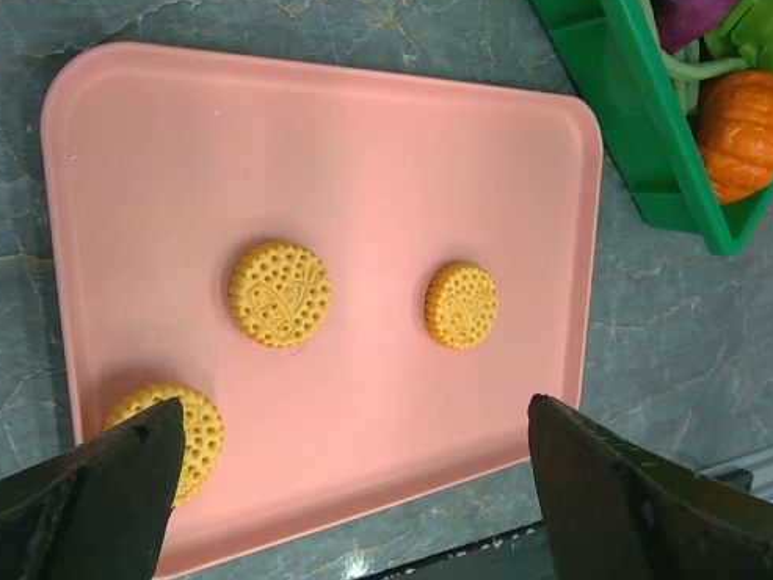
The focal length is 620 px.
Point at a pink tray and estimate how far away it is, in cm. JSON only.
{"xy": [187, 157], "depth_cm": 24.8}
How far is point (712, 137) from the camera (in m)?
0.362
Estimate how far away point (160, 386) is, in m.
0.242
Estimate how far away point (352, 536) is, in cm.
34.2
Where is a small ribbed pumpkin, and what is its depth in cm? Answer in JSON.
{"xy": [748, 118], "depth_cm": 35.1}
